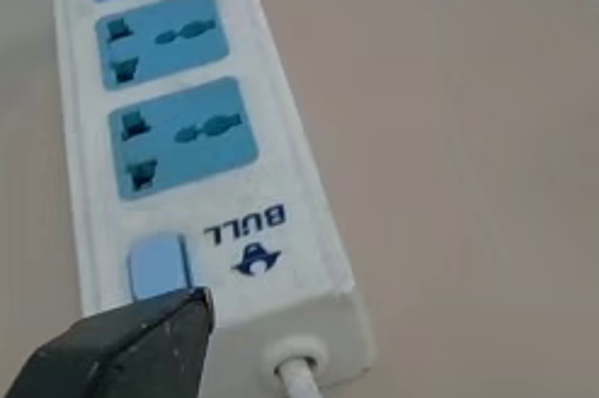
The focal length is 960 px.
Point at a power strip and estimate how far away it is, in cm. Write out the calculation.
Location: (195, 183)
Opposite edges: (73, 213), (303, 134)
Size in pixels = √((303 - 73)² + (213 - 134)²) = 243 px
Real size ≈ 5.7 cm
Depth = focal length × real size / size in pixels = 960 × 5.7 / 243 = 22.5 cm
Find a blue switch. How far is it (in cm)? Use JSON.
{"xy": [156, 260], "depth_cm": 20.9}
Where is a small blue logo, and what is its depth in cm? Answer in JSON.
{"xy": [260, 260], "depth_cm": 20.8}
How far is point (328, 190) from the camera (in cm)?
26.4
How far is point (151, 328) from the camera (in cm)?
8.7
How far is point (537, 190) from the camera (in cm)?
25.7
